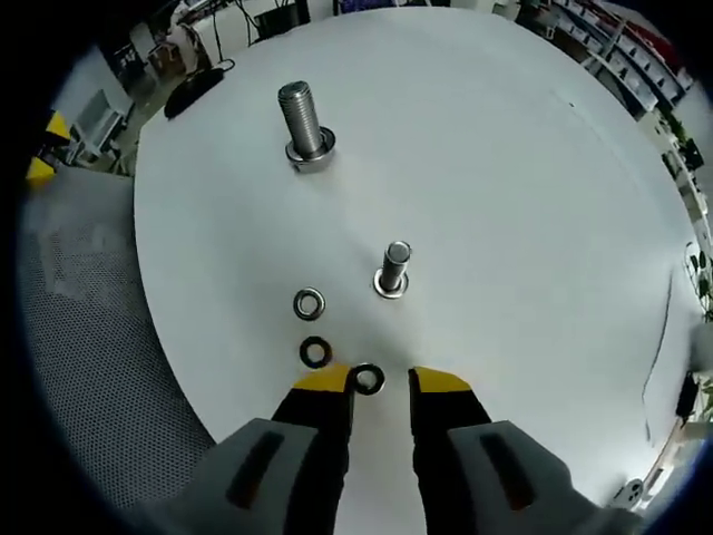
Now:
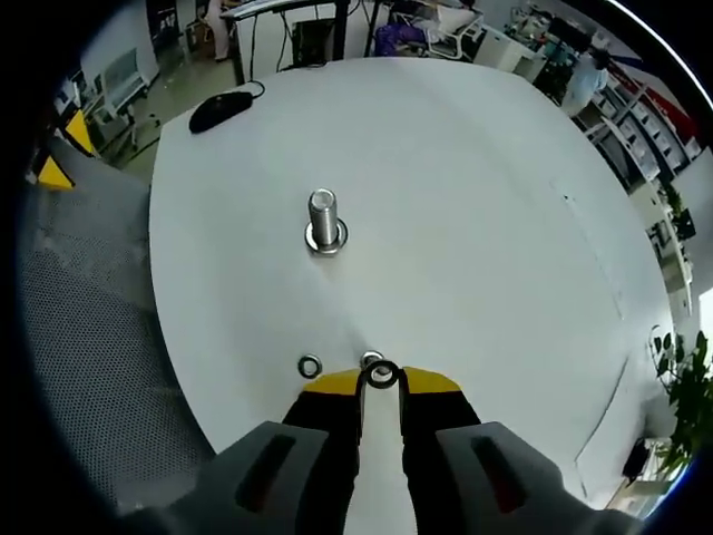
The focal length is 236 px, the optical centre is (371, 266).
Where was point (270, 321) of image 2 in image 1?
[256, 258]
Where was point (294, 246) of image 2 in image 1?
[279, 172]
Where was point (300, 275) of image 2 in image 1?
[287, 198]
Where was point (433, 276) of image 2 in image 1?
[449, 174]
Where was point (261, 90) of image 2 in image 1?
[231, 64]
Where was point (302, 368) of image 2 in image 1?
[298, 306]
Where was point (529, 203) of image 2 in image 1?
[535, 109]
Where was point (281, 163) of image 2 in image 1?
[259, 108]
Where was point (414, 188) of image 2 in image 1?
[406, 99]
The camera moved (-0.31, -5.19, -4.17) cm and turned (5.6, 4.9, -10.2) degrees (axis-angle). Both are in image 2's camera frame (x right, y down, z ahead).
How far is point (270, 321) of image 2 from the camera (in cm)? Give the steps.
Match in image 1: (256, 258)
Lens distortion: too large to triangulate
Depth by eye ≈ 17.8 cm
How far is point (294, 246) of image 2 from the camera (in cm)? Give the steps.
Match in image 1: (279, 172)
Lens distortion: too large to triangulate
Depth by eye ≈ 20.4 cm
